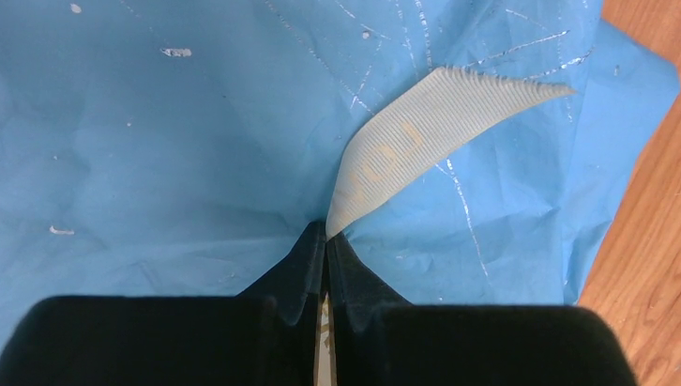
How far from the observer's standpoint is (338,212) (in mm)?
137

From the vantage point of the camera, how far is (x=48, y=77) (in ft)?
0.385

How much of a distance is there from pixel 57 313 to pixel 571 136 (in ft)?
0.476

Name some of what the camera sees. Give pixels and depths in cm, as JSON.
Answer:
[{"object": "paper", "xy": [156, 142], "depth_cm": 12.9}, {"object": "beige ribbon", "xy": [419, 132], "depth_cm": 13.1}]

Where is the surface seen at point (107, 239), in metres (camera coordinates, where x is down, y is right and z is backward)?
(0.016, -0.084, -0.142)

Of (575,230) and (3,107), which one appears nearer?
(3,107)

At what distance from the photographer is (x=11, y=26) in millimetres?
111

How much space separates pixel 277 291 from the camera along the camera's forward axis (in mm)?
85

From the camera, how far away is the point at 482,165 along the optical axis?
137 millimetres

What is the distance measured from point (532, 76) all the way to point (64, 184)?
0.156 metres

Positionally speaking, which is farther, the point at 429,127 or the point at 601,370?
the point at 429,127

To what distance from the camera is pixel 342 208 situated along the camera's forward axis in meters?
0.136

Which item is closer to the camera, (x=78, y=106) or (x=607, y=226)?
(x=78, y=106)

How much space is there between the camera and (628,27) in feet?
0.423

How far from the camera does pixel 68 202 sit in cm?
13.4

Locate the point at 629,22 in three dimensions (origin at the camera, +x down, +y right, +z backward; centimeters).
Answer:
(-5.4, 9.1, -12.8)

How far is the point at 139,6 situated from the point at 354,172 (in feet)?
0.264

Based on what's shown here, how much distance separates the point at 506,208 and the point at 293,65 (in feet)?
0.285
